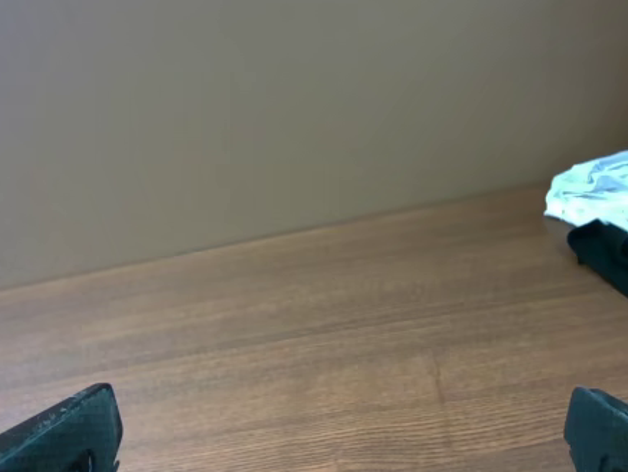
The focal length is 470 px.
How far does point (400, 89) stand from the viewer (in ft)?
1.80

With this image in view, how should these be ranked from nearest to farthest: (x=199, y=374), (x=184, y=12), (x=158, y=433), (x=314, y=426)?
(x=314, y=426) < (x=158, y=433) < (x=199, y=374) < (x=184, y=12)

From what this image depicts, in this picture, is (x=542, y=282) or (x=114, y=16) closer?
(x=542, y=282)

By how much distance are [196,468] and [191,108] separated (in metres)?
0.39

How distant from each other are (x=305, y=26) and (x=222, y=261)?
0.978 feet

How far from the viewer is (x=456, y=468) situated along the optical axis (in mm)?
274

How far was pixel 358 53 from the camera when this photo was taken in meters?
0.53

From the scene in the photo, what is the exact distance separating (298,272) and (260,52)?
0.25 m

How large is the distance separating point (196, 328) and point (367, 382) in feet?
0.67

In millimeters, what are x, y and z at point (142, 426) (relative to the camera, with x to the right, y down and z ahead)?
(-132, 148, 373)

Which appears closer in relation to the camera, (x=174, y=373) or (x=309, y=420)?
(x=309, y=420)

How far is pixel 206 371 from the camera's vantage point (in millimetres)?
416

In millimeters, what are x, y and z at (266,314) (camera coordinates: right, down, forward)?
(-46, 79, 473)

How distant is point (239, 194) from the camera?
0.61 m

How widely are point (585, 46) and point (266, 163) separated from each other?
40.8cm

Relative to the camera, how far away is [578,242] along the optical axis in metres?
0.44

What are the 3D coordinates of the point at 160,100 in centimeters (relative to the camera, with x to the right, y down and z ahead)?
(-17.7, -15.7, 55.6)

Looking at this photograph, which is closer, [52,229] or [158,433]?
[158,433]

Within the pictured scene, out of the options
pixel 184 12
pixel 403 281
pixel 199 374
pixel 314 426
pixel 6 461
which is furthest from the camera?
pixel 184 12

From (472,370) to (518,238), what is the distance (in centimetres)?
21.1

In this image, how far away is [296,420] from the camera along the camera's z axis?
0.34m

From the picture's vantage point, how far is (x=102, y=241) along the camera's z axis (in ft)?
2.12

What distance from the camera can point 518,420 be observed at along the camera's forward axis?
0.959 ft
